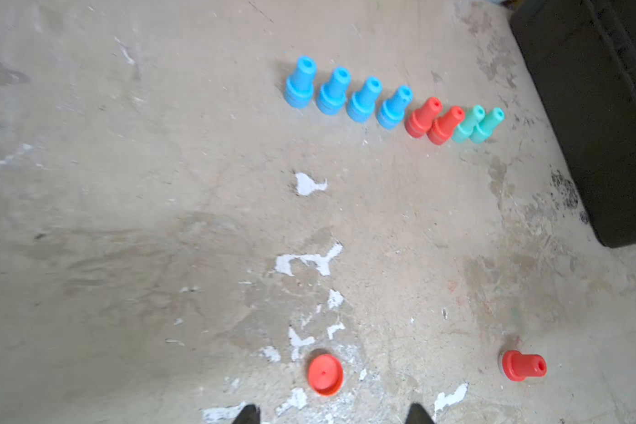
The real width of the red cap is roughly 3cm.
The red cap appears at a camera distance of 23cm.
